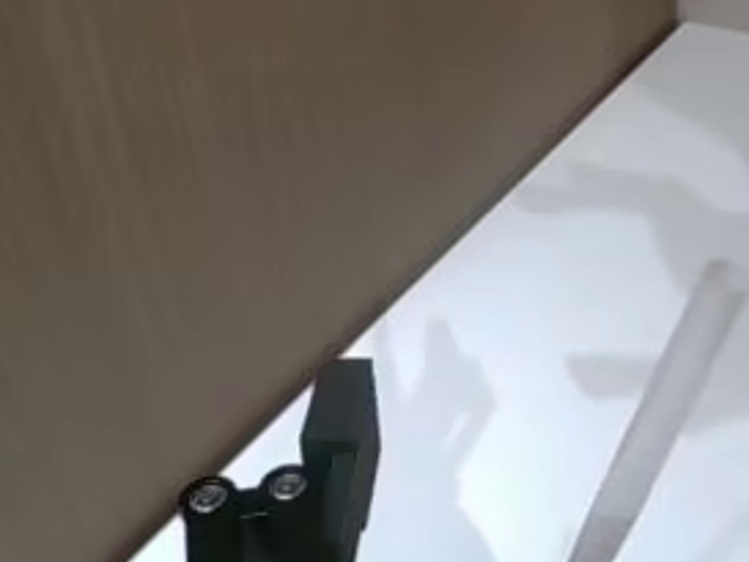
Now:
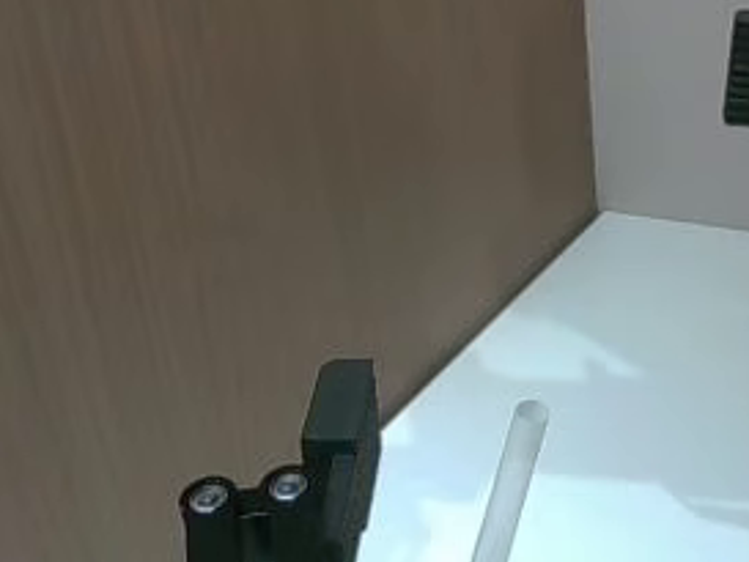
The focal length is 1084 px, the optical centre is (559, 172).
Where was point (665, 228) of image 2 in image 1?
out of view
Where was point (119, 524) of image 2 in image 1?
[158, 354]
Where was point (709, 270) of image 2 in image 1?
out of view
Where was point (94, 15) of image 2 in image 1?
out of view
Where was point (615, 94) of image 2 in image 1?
out of view
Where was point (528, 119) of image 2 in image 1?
out of view
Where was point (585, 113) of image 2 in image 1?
out of view
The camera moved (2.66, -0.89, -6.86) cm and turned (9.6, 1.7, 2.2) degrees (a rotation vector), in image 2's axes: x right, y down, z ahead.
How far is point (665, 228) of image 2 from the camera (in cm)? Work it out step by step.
Same point in image 1: out of view, so can't triangulate
Depth by eye ≈ 79.1 cm
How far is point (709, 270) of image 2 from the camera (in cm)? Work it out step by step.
Same point in image 1: out of view, so can't triangulate
Depth by eye ≈ 73.1 cm
